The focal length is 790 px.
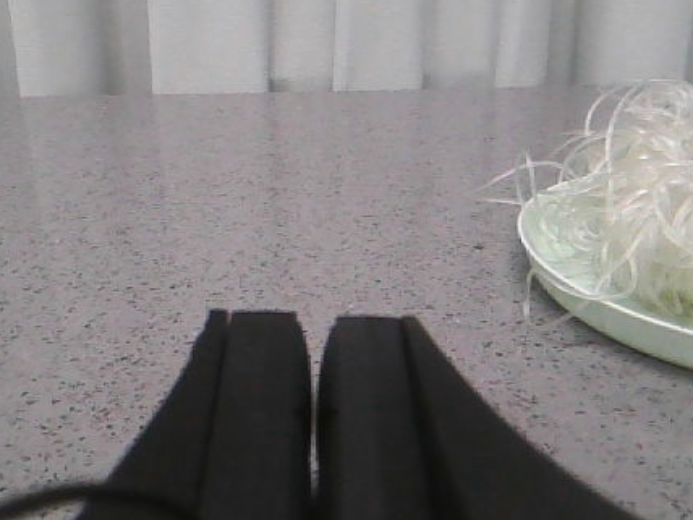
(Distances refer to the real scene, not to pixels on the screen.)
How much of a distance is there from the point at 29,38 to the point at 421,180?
39.9cm

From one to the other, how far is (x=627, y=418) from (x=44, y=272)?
0.258 metres

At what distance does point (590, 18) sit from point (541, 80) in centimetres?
7.3

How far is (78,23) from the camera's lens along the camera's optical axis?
2.235ft

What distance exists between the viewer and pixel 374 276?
0.365m

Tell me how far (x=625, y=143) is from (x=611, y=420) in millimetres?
137

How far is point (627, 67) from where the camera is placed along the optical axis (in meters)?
0.718

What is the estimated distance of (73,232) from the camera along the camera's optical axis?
1.357ft

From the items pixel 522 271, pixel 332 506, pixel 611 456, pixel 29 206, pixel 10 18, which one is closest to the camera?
pixel 332 506

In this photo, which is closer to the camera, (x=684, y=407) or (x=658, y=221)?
(x=684, y=407)

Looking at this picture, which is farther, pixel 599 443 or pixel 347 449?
pixel 599 443

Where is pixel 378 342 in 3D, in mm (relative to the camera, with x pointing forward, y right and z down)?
(111, 4, 11)

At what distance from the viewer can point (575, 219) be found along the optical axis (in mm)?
356

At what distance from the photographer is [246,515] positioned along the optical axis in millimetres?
77

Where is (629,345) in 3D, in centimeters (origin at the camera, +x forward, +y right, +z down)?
(30.1, 10.3, 3.1)

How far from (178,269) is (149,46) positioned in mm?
376

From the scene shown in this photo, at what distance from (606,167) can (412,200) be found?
0.132 metres

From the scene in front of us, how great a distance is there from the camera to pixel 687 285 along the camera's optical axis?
0.293 metres

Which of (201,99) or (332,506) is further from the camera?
(201,99)

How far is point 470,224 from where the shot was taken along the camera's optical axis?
1.381ft

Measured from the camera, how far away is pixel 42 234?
412mm

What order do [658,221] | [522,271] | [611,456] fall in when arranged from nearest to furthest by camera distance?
[611,456] < [658,221] < [522,271]

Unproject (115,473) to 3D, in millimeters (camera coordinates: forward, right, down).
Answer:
(80, -23, 21)
